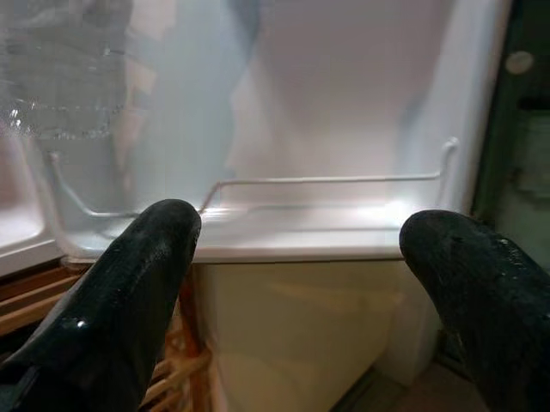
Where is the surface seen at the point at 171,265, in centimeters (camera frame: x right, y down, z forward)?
(-2.4, 1.4, 7.8)

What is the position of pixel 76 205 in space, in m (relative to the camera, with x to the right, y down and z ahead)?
(-0.149, 0.001, 0.256)

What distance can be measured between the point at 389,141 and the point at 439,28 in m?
0.086

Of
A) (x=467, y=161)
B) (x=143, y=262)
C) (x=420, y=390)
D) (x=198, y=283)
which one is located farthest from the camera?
(x=420, y=390)

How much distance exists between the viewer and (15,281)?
34.8cm

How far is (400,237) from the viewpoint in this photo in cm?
10.4

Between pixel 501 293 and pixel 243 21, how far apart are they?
25.9 centimetres

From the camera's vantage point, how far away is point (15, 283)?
347 millimetres

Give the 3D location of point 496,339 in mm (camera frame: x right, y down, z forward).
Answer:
(41, 25, 64)

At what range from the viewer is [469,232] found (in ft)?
0.263

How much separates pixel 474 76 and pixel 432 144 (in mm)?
54

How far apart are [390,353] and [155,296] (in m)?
0.955

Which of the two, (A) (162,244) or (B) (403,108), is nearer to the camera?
(A) (162,244)

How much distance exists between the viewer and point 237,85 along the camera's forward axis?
0.277m

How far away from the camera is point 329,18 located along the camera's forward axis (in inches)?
10.06

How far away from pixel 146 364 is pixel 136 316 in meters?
0.012

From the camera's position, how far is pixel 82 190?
261 mm

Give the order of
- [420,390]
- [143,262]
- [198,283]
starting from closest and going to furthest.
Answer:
1. [143,262]
2. [198,283]
3. [420,390]

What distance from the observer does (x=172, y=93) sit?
10.73 inches

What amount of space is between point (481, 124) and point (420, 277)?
0.657 ft

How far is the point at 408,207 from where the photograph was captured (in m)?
0.284

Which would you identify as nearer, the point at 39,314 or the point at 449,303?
the point at 449,303
